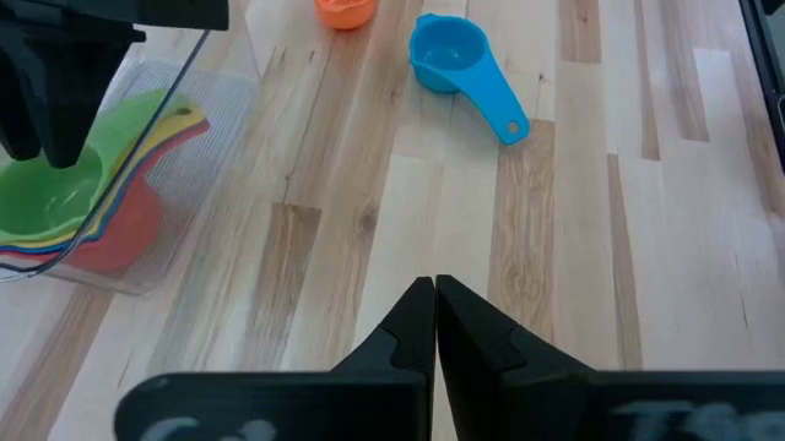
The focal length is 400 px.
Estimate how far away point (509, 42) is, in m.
0.382
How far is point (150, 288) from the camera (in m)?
0.284
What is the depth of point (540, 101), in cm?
35.3
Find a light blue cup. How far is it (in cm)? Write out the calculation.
Position in the image: (450, 56)
Edges: (415, 30), (522, 107)
Size in pixels = sqrt((522 - 415)^2 + (107 - 30)^2) = 132 px
Physical size: about 11.3 cm
Distance from the camera = focal length * physical size / size in pixels = 400 * 11.3 / 132 = 34.2 cm
